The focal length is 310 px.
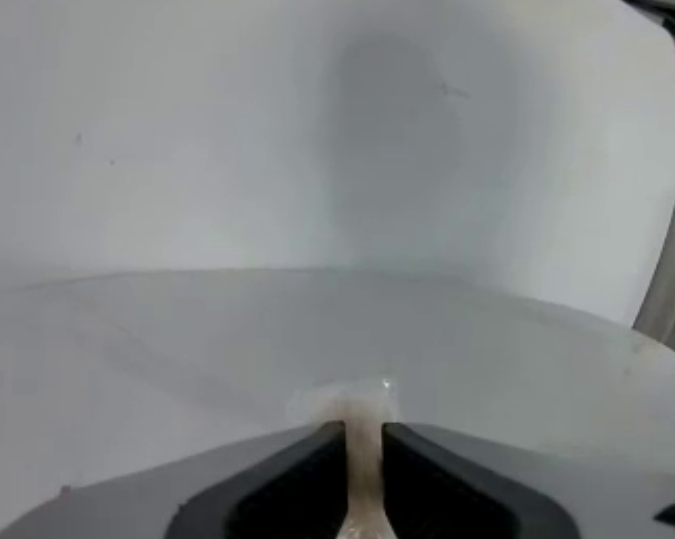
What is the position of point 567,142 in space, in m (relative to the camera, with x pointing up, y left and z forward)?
(0.271, -0.478, 0.536)

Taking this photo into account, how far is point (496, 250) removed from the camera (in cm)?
59.8

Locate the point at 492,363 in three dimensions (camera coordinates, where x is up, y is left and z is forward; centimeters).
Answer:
(-10.7, -17.4, 32.3)

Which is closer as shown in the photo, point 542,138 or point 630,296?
point 542,138

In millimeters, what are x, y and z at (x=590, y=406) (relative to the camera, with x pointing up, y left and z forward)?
(-142, -255, 247)

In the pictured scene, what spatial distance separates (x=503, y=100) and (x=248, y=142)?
17.40 inches

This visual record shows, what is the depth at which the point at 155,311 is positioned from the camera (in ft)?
1.268

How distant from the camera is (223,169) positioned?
0.447 meters

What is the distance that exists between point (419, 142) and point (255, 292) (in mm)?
352

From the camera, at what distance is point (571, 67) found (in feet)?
1.550

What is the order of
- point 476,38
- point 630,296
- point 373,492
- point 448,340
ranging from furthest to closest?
point 630,296 > point 476,38 > point 448,340 > point 373,492

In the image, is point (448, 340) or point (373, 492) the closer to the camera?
point (373, 492)

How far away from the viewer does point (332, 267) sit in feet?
1.774

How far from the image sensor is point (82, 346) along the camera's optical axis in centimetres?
30.9

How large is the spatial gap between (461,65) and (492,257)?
1.221 ft

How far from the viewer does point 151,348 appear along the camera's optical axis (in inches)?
12.53

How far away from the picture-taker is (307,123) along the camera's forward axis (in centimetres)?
44.4

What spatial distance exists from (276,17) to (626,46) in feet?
2.545

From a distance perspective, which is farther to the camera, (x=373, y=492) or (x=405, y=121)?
(x=405, y=121)

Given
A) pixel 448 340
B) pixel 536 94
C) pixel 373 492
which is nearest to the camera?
pixel 373 492

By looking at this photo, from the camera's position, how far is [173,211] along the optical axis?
1.490ft

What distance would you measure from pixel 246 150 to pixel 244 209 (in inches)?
3.46

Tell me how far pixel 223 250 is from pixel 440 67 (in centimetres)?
45.8
